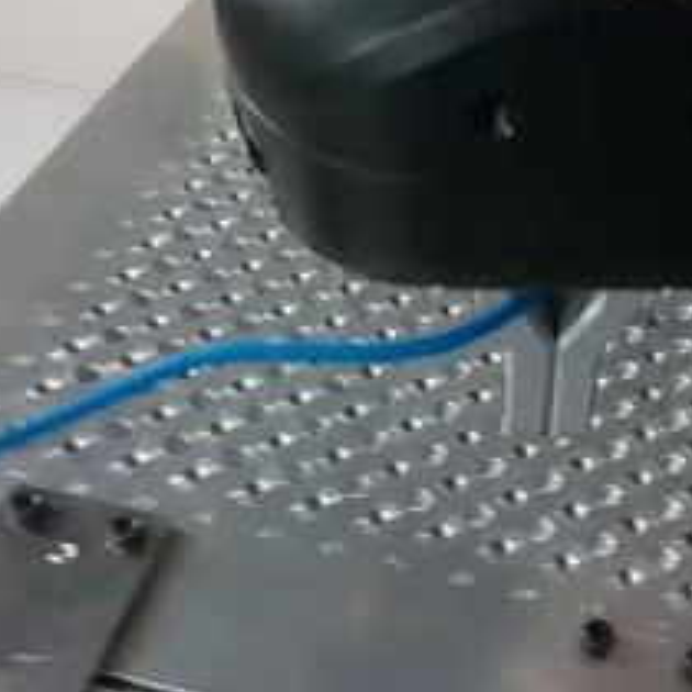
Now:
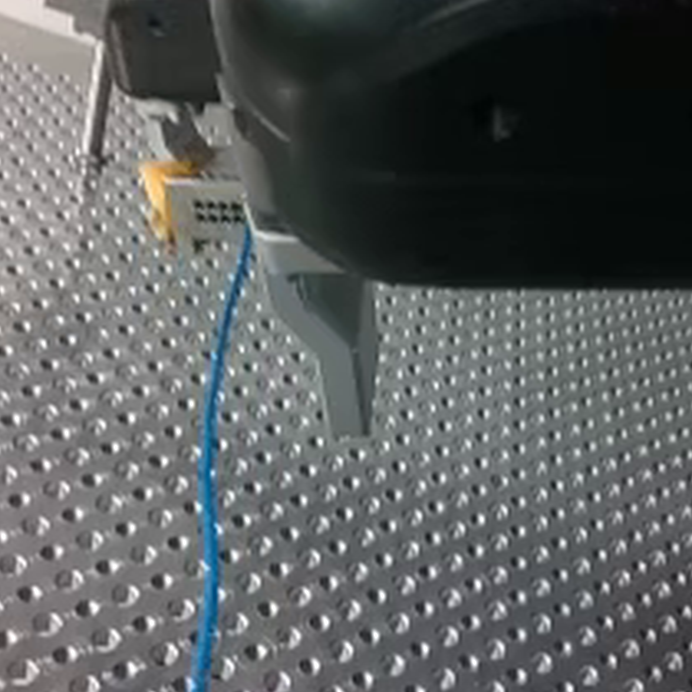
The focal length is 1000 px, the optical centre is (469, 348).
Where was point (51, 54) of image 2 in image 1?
out of view
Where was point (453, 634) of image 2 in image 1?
out of view
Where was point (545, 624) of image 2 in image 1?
out of view
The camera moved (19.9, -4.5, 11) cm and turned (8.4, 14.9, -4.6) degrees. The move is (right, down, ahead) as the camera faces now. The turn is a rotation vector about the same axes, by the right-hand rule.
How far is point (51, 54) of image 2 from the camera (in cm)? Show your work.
Same point in image 1: out of view, so can't triangulate
Estimated depth ≈ 68.9 cm
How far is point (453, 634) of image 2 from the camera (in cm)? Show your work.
Same point in image 1: out of view, so can't triangulate
Estimated depth ≈ 40.2 cm
